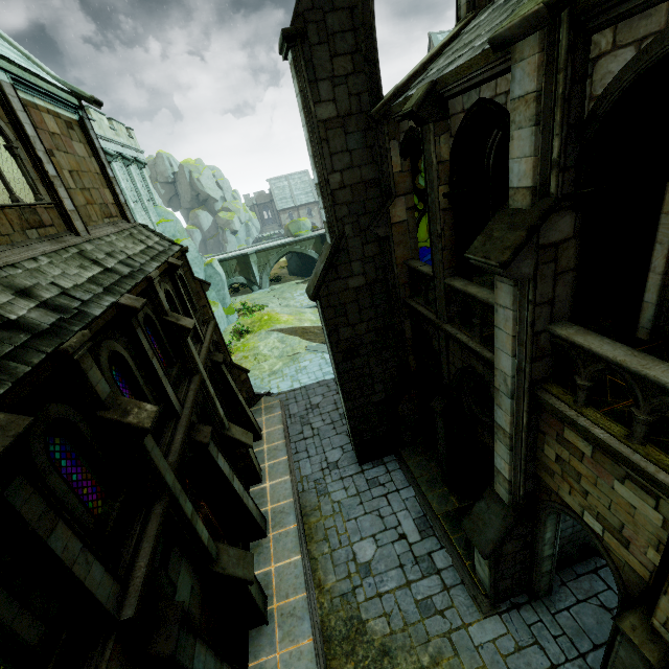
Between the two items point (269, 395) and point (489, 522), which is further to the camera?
point (269, 395)

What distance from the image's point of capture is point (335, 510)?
12.3 meters

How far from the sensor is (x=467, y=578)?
31.0 ft

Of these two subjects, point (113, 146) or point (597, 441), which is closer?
point (597, 441)

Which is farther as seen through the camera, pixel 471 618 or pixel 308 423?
pixel 308 423

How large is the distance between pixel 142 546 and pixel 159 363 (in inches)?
174

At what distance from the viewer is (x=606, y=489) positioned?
527 cm

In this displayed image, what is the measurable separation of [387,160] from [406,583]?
1216 centimetres

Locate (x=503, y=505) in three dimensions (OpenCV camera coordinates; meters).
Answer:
(3.86, 3.90, 7.64)

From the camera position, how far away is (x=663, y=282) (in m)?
6.08

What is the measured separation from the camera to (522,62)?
4312mm

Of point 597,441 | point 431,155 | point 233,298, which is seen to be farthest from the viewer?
point 233,298

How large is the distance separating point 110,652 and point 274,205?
74328mm

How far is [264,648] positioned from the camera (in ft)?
28.9

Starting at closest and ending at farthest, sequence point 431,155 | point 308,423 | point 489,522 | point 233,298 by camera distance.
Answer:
point 431,155
point 489,522
point 308,423
point 233,298

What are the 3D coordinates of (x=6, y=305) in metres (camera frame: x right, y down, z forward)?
(-5.29, -0.46, 5.40)

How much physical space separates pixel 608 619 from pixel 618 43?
1165 cm

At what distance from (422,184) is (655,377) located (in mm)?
49734

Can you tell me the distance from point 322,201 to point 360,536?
1084cm

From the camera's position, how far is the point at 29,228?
24.5ft

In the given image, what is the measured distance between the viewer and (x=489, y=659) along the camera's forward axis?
7957mm

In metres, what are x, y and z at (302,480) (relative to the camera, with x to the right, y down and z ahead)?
(-1.32, 6.03, 13.83)

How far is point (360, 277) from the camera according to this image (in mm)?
10711
